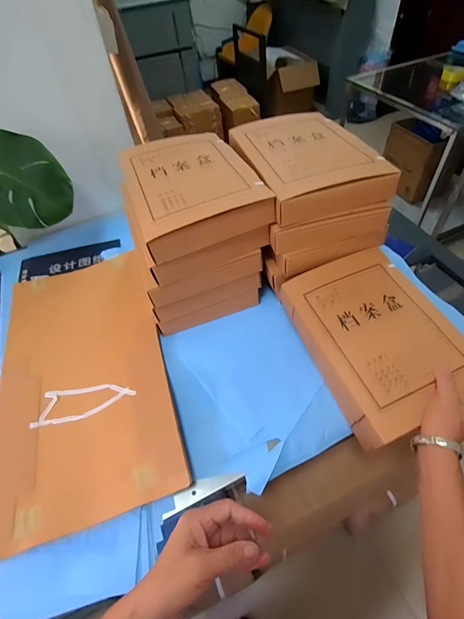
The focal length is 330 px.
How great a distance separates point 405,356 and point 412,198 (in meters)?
2.299

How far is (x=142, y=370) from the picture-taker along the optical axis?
0.645 meters

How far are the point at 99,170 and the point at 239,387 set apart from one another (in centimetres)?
73.5

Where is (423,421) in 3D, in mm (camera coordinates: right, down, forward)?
(278, 161, 485)

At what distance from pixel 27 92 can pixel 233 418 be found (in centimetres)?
88.3

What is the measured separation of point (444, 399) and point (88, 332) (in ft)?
2.161

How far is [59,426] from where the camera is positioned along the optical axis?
0.600 meters

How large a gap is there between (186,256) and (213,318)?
214 mm

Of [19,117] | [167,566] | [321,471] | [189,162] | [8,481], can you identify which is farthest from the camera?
[19,117]

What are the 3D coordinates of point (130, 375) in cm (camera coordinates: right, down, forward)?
(-19.5, 12.5, 64.6)

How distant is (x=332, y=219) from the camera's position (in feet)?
1.890

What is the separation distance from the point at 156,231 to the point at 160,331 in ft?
0.817

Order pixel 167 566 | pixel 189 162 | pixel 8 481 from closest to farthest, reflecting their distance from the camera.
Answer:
pixel 167 566 → pixel 8 481 → pixel 189 162

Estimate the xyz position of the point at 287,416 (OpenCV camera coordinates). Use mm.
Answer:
(100, 191, 602)

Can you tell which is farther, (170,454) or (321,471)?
(321,471)

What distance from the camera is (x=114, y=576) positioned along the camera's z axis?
50.2cm

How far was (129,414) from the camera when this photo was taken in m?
0.600

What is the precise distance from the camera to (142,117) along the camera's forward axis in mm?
1691

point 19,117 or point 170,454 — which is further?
point 19,117

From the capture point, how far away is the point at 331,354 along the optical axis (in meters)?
0.562

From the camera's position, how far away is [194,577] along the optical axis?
340mm

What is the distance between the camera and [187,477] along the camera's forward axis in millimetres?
536

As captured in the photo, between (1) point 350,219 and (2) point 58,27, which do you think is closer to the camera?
(1) point 350,219
